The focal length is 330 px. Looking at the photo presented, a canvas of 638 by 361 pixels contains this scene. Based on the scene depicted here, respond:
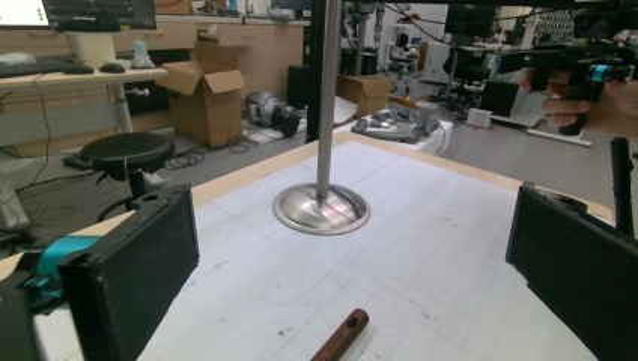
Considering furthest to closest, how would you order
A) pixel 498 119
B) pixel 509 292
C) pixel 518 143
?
pixel 498 119 → pixel 518 143 → pixel 509 292

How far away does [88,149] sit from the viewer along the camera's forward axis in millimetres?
1144

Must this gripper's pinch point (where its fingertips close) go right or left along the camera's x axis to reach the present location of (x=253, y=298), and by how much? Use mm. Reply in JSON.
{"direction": "left", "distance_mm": 77}

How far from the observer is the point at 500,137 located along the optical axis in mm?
3016

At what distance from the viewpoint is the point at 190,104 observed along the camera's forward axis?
230.8 centimetres

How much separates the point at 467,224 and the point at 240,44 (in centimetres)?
281.8

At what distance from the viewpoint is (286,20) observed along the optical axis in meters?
3.17

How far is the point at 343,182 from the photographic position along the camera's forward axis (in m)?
0.59

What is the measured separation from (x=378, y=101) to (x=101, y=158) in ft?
8.13

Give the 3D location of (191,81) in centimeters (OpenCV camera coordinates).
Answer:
(-83.2, -64.5, 212.7)

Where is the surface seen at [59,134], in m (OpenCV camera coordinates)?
(-1.375, -0.244, 1.714)

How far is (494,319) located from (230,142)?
233.5 cm

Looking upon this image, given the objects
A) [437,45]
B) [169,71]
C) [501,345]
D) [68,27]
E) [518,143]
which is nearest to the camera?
[501,345]

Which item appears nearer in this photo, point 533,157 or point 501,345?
point 501,345

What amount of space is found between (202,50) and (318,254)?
2.55 m

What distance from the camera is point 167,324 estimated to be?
0.991 ft

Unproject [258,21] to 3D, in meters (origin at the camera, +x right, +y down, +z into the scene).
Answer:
(-0.548, -1.423, 2.914)

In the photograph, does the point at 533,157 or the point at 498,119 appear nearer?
the point at 533,157

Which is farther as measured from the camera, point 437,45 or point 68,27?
point 437,45

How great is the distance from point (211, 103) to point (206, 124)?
153 mm

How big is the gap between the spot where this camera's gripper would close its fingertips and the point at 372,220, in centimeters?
37.9

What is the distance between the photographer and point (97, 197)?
169.0 cm

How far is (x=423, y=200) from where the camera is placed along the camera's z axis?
0.55m

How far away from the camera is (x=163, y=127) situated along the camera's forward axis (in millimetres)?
2643

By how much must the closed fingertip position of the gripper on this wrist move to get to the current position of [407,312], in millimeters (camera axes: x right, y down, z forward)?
(80, 126, 217)

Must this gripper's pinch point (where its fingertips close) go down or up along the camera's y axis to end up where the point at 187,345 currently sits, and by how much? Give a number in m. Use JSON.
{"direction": "down", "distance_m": 0.137}

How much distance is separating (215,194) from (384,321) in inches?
13.34
